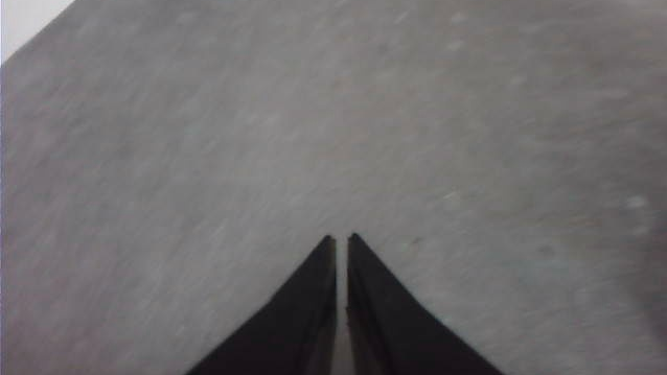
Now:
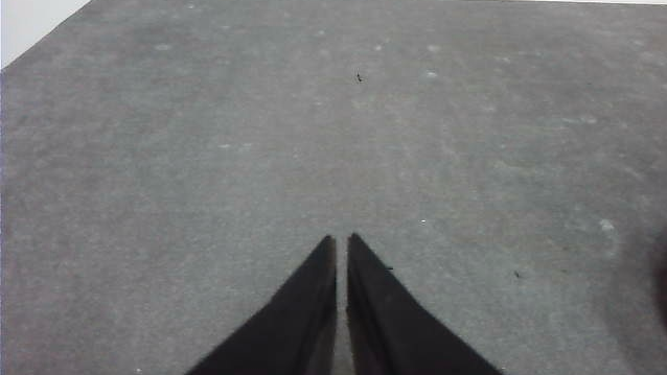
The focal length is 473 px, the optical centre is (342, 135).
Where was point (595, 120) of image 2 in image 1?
[626, 94]
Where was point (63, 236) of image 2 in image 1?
[98, 206]
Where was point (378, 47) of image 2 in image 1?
[402, 17]
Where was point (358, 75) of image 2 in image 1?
[381, 46]
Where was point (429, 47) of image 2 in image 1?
[453, 17]
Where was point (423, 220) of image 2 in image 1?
[450, 194]
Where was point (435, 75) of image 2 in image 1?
[460, 46]
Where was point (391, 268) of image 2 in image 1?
[419, 242]
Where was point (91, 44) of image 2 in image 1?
[114, 13]
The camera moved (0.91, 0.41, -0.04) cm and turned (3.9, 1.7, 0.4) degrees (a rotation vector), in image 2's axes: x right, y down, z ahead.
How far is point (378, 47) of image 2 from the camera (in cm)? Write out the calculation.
Match in image 1: (402, 17)
Lens distortion: small
Without the rotation = (402, 17) rotated by (-3.9, -1.7, -0.4) degrees = (386, 51)
Parallax in x = 386 − 378 = 8 px, too small to triangulate
Depth ≈ 55.1 cm
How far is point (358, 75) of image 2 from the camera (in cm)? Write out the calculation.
Match in image 1: (381, 46)
Lens distortion: small
Without the rotation = (381, 46) rotated by (-3.9, -1.7, -0.4) degrees = (366, 79)
Parallax in x = 366 − 358 = 8 px, too small to triangulate
Depth ≈ 48.5 cm
